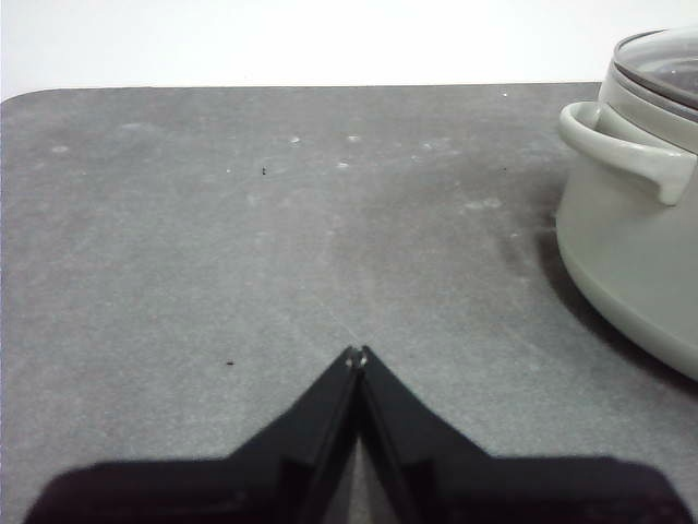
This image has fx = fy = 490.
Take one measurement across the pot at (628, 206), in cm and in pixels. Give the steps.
Physical span ≈ 17.9 cm
Opposite edges: (627, 39), (627, 334)
Apparent span = 334 - 39 = 295 px
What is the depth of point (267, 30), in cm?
65.8
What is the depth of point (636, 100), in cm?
24.4
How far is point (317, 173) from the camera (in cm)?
47.0
